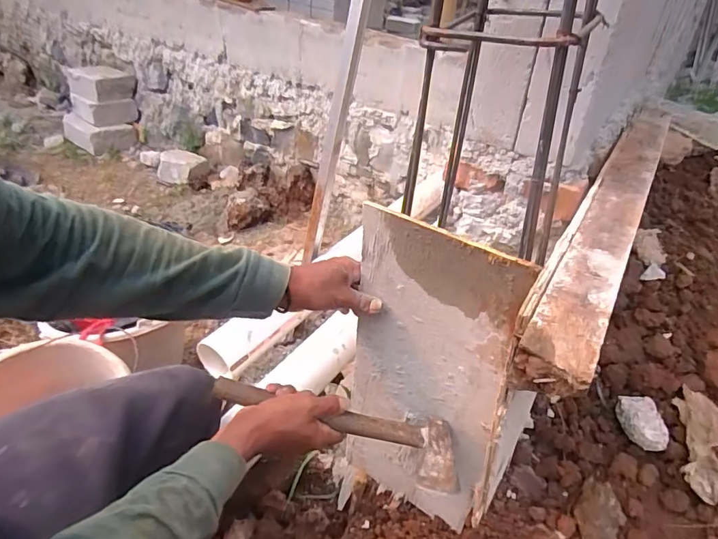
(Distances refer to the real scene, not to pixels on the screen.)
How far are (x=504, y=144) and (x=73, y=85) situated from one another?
7.317 feet

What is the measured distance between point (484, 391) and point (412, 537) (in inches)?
11.61

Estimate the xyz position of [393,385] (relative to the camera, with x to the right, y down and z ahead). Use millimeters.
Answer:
(46, 154, 621)

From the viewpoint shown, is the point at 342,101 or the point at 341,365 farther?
the point at 342,101

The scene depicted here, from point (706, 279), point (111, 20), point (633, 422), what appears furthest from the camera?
point (111, 20)

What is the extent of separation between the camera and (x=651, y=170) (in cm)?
62.0

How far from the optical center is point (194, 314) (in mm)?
500

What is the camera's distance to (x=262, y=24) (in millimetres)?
1730

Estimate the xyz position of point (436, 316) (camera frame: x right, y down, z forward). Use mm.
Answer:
(87, 53, 520)

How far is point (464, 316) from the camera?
1.614 ft

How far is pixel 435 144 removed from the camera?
1543mm

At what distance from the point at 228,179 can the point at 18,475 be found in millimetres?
1673

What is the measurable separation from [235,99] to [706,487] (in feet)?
6.417

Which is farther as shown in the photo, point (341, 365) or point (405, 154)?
point (405, 154)

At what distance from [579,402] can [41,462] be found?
684 millimetres

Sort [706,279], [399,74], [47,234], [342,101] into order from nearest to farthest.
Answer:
1. [47,234]
2. [706,279]
3. [399,74]
4. [342,101]

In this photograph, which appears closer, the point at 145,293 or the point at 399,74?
the point at 145,293

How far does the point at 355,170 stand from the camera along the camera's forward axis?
1.778m

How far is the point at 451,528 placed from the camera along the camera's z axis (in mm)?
667

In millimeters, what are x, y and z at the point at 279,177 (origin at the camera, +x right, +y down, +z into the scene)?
(-314, -371, 1939)

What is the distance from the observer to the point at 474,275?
1.498 feet

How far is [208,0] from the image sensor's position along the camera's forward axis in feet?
6.033

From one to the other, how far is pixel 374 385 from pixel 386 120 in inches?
46.93
